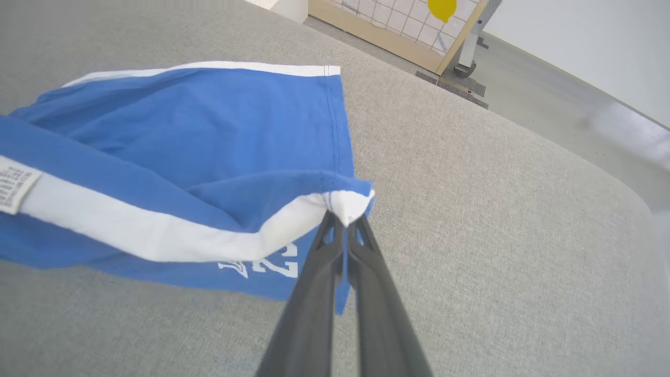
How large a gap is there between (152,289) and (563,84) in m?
1.262

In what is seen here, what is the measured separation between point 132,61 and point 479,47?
100.9 cm

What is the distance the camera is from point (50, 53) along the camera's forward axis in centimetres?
26.1

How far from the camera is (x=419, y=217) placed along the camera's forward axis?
0.832ft

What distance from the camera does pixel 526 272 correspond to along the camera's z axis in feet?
0.827

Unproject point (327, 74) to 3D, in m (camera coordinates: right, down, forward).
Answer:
(-0.010, -0.133, 0.303)

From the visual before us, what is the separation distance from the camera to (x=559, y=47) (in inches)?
29.32

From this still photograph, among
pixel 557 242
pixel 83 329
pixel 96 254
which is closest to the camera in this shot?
pixel 96 254

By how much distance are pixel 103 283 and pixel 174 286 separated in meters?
0.057

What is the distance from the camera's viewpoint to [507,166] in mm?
297

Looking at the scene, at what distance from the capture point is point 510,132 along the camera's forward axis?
0.323 metres

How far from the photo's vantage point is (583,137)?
823 mm

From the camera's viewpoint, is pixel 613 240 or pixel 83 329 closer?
pixel 83 329

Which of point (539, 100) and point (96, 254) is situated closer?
point (96, 254)

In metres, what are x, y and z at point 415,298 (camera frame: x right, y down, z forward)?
(0.069, 0.097, 0.226)

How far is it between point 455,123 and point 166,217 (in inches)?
12.07

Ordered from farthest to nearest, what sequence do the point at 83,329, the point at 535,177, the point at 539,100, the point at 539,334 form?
the point at 539,100
the point at 535,177
the point at 539,334
the point at 83,329

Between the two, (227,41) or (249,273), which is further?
(227,41)

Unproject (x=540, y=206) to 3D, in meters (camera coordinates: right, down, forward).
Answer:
(0.228, 0.021, 0.284)

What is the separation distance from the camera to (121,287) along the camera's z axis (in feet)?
0.661

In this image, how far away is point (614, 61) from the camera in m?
0.704

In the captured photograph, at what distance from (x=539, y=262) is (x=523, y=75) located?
0.882 m

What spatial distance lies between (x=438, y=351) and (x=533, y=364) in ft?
0.305
